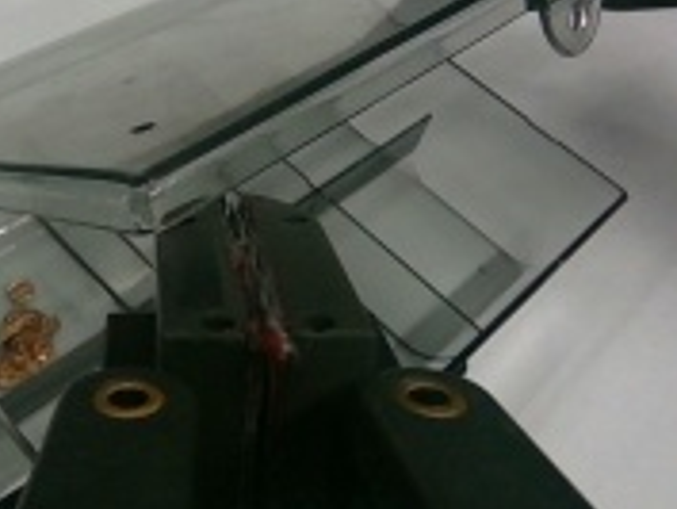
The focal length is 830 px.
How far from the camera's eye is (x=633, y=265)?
31.4 cm

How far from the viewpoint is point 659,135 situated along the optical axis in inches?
14.64

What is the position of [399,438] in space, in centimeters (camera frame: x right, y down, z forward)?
(0.5, 1.5, 7.0)

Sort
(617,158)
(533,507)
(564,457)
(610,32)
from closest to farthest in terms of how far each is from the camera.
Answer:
(533,507) → (564,457) → (617,158) → (610,32)

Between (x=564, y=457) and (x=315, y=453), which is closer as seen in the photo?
(x=315, y=453)

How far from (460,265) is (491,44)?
0.136 m

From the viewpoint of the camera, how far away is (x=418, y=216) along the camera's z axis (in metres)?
0.290

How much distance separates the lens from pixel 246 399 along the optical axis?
0.079 meters

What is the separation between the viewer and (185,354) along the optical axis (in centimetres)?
7.6

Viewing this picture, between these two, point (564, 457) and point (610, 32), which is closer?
point (564, 457)

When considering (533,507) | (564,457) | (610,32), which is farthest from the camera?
(610,32)

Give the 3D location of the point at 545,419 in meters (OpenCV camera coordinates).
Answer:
(0.057, 0.047, 0.257)

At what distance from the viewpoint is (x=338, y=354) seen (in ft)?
0.256

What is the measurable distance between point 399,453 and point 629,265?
26.1 cm

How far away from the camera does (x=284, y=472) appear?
0.265ft

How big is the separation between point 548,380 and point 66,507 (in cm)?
22.5

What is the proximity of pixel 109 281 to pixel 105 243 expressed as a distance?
0.045ft

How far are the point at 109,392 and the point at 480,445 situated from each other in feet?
0.101

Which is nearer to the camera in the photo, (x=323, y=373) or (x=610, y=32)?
(x=323, y=373)

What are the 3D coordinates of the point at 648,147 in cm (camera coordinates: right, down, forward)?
(11.9, -4.3, 36.4)

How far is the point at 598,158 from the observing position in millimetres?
347

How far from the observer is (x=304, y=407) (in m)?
0.079

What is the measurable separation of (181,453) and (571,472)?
0.204 meters
